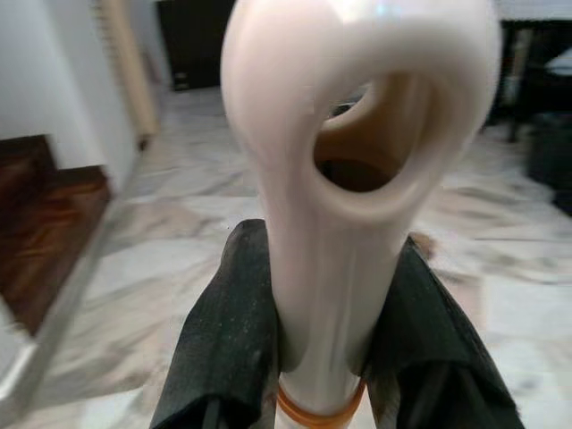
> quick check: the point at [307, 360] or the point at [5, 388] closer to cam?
Looks like the point at [307, 360].
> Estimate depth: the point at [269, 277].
The point at [269, 277] sits about 6.6 cm away.
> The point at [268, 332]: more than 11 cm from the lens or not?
Nope
